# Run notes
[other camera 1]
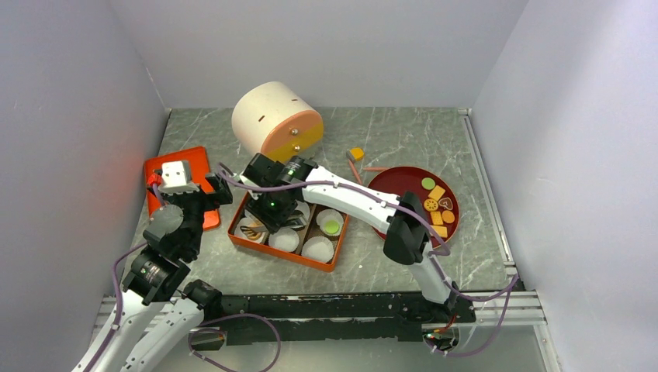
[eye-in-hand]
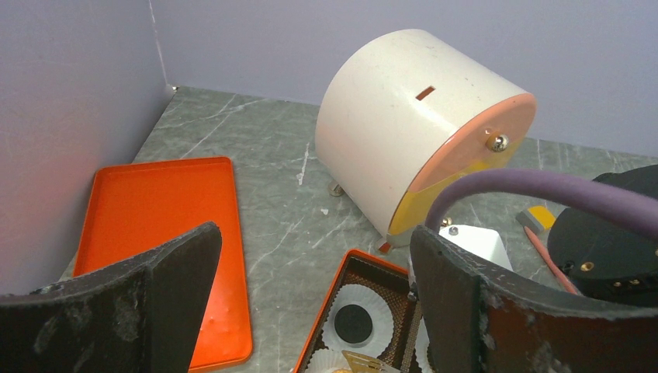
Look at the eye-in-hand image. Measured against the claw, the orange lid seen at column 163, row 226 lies left.
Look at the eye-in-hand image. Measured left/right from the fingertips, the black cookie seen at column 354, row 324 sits 4 cm to the right.
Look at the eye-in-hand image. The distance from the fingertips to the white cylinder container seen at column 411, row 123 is 23 cm.
